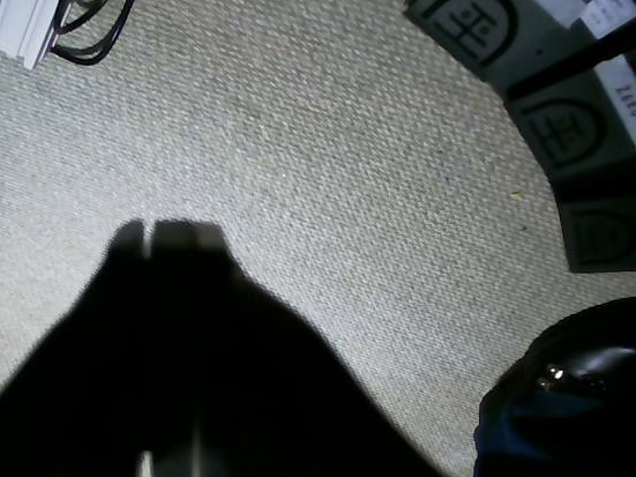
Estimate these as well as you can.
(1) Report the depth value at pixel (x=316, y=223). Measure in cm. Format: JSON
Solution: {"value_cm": 73.9}
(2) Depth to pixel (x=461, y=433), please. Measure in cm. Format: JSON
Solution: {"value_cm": 95.4}
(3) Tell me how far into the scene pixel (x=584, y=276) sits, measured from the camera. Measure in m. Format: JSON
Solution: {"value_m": 0.737}
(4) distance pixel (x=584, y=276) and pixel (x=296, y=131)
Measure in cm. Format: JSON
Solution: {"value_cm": 34.2}
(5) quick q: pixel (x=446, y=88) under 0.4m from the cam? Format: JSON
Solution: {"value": false}
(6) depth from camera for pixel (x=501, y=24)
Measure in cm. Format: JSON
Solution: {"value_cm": 55.7}
